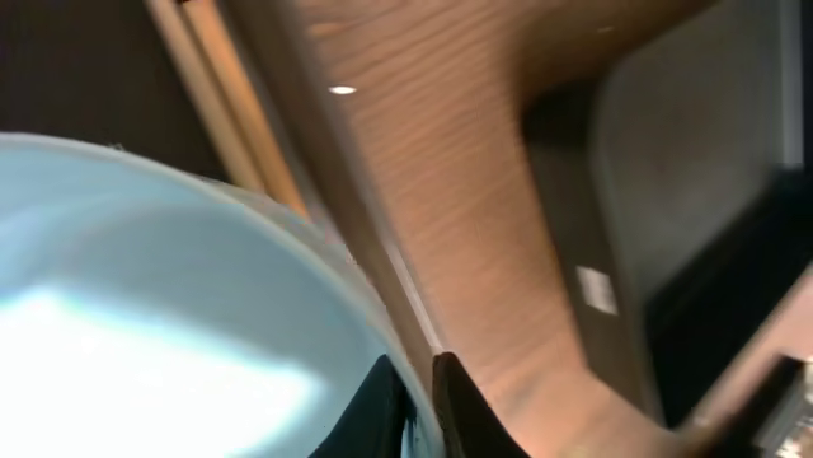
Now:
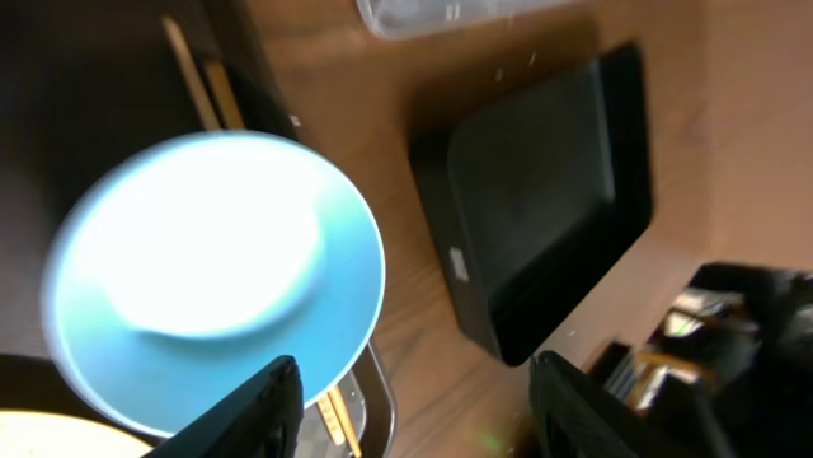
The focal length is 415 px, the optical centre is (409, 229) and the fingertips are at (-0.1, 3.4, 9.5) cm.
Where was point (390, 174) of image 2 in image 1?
[490, 159]
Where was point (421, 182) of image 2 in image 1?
[537, 167]
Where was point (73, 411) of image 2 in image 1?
out of view
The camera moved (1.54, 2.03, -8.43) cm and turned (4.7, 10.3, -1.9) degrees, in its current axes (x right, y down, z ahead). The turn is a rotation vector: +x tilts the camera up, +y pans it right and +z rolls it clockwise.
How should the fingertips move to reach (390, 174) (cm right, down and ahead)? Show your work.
Match in image 1: (490, 159)
Lens distortion: small
Without the rotation = (490, 159) rotated by (-4.7, -10.3, 1.9) degrees = (416, 196)
Disparity in x = 416 - 390 = 26 px
Pixels from centre = 416 - 409 = 7 px
Depth = (focal length · move right - pixels from centre · move ahead) / disparity = (415 · 1.54 - 7 · (-8.43)) / 26 = (639.1 - (-59.01)) / 26 = 698.11 / 26 = 26.9 cm
Right of the camera = (x - centre x) · depth / focal length = (390 - 409) · 26.9 / 415 = -1.2 cm
Down from the camera = (y - centre y) · depth / focal length = (174 - 229) · 26.9 / 415 = -3.6 cm
Offset = (right, down, depth) - fingertips = (-1.2, -3.6, 26.9) - (-0.1, 3.4, 9.5) = (-1.1, -7.0, 17.4) cm
Would the fingertips close on that exact spot? no
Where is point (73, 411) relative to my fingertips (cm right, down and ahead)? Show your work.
Match in image 1: out of view, so can't triangulate
Depth by eye ≈ 16.8 cm
Right of the camera ≈ -13.8 cm
Down from the camera ≈ 7.5 cm
Offset = (right, down, depth) - fingertips = (-13.8, 7.5, 16.8) - (-0.1, 3.4, 9.5) = (-13.7, 4.1, 7.3) cm
Would the fingertips close on that exact spot? no
